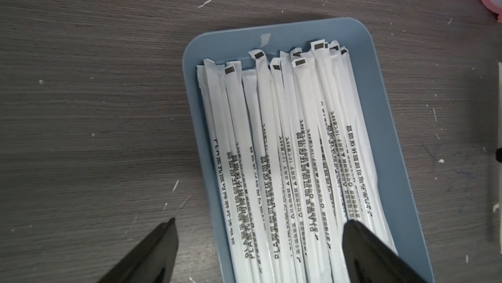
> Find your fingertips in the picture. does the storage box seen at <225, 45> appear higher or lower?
higher
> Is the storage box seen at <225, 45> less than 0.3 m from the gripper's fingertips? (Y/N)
Y
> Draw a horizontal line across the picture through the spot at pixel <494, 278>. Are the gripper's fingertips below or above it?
above
